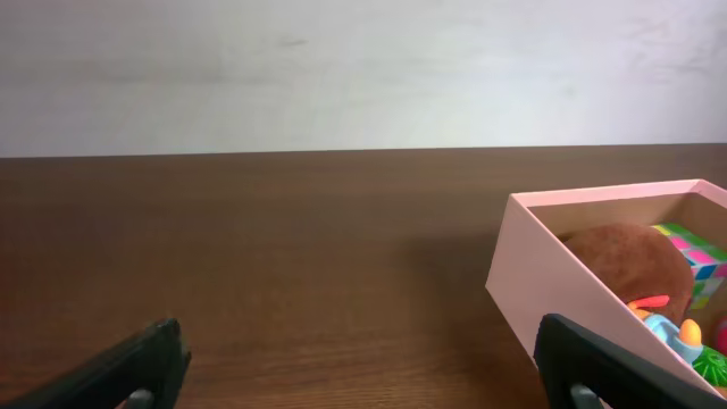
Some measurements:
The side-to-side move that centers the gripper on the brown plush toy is 20.4 centimetres to the right.
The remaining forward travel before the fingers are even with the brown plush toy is 16.1 centimetres.
